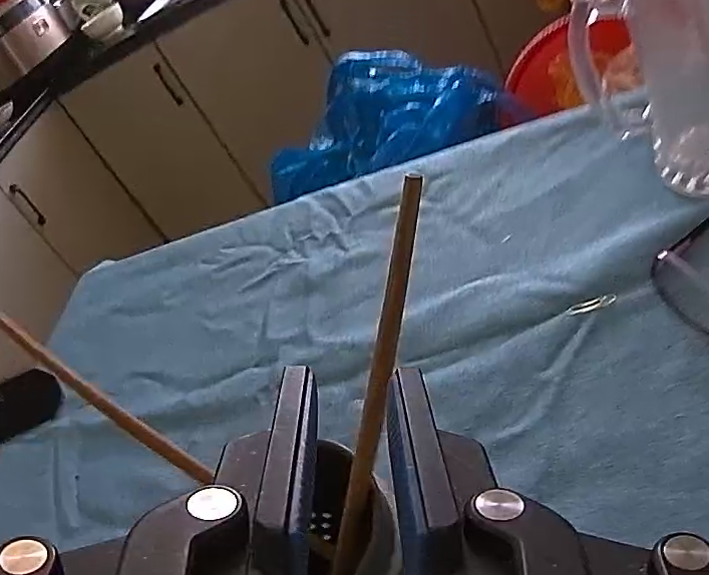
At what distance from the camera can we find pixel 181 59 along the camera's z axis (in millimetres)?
1390

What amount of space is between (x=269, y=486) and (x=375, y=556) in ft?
0.441

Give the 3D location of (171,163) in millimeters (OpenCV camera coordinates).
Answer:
(-500, -333, 1611)

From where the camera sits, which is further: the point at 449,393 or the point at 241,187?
the point at 241,187

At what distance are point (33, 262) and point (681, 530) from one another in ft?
4.592

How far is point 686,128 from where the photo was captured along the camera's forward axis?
1.120 feet

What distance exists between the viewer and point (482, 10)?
1258 millimetres

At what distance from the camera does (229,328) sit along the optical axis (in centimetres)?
48.5

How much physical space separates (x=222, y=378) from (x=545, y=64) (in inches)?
24.98

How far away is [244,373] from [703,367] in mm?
305

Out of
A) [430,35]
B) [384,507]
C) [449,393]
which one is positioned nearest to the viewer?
[384,507]

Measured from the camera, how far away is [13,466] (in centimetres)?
47.5

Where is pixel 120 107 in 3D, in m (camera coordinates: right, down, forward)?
(-0.618, -0.465, 1.492)

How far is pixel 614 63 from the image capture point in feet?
2.511

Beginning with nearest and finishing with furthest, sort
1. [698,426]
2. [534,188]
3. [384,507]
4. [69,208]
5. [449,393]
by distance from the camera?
[384,507] < [698,426] < [449,393] < [534,188] < [69,208]

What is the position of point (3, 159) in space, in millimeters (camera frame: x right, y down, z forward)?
(-831, -285, 1266)

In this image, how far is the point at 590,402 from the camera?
1.006ft

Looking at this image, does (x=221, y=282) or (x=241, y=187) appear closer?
(x=221, y=282)

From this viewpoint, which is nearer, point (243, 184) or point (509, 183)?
point (509, 183)

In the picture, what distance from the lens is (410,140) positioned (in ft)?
2.208

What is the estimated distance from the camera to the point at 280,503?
82 mm

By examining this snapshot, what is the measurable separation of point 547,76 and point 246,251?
520mm

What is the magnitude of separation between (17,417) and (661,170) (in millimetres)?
405
